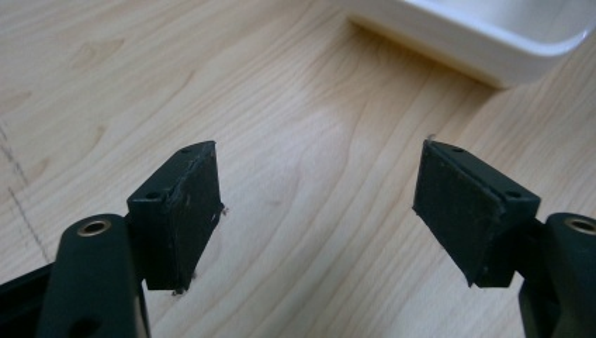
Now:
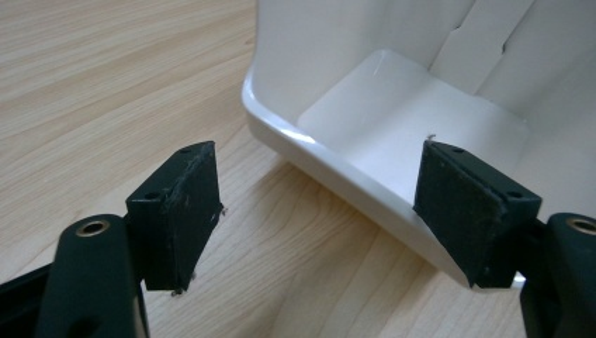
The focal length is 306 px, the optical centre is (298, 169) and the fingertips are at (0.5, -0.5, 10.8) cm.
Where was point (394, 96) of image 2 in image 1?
out of view
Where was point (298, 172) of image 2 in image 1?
[364, 32]
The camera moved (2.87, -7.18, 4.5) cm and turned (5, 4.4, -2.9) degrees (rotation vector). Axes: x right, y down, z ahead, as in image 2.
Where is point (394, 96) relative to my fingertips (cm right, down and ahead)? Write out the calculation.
Match in image 1: out of view, so can't triangulate
Depth by eye: about 21.4 cm
Right of the camera = (x - centre x) * depth / focal length = (394 - 298) * 21.4 / 306 = 6.7 cm
Down from the camera = (y - centre y) * depth / focal length = (96 - 169) * 21.4 / 306 = -5.1 cm
Offset = (right, down, depth) - fingertips = (6.7, -5.1, 21.4) - (0.5, -0.5, 10.8) = (6.2, -4.6, 10.6) cm
Between the fingers? no
